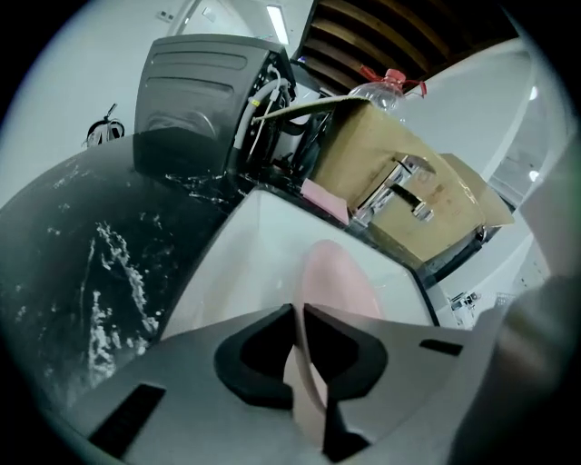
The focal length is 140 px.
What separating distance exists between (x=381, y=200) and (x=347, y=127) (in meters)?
0.187

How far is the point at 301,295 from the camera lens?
105mm

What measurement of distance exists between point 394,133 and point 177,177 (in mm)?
367

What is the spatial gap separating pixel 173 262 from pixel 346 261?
19.8 cm

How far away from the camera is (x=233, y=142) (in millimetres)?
361

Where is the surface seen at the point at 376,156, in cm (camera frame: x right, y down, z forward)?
(17.7, -16.5, 24.1)

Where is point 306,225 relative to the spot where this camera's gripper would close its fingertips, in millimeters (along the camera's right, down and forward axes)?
(17, -70, 136)

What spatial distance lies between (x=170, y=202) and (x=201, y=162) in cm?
10.2

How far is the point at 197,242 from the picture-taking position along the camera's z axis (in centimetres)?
8.8

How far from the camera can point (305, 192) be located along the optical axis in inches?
9.60

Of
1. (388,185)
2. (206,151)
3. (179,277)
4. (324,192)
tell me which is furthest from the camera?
(324,192)

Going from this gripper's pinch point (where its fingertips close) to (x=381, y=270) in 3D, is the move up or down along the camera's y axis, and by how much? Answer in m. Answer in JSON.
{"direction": "down", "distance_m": 0.035}

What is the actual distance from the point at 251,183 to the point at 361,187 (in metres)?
0.253

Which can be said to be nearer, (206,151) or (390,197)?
(206,151)

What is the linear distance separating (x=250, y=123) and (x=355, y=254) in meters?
0.463

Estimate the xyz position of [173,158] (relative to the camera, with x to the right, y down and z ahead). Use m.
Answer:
(-0.163, -0.105, 0.139)

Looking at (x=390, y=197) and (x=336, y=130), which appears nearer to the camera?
(x=390, y=197)

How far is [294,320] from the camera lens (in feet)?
0.327

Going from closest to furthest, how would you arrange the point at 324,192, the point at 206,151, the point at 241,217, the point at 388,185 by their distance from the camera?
1. the point at 241,217
2. the point at 206,151
3. the point at 388,185
4. the point at 324,192

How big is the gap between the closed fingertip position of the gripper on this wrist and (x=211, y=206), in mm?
117

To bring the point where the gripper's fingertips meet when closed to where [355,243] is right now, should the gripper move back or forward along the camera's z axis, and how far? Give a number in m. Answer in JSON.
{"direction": "forward", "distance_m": 0.153}

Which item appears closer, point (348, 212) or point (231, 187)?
point (231, 187)

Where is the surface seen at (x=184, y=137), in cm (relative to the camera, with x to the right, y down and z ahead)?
(-21.6, -19.5, 19.8)

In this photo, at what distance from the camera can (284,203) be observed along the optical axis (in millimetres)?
226

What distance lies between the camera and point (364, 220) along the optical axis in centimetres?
28.3

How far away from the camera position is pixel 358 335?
0.054 metres

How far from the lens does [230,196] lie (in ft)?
0.462
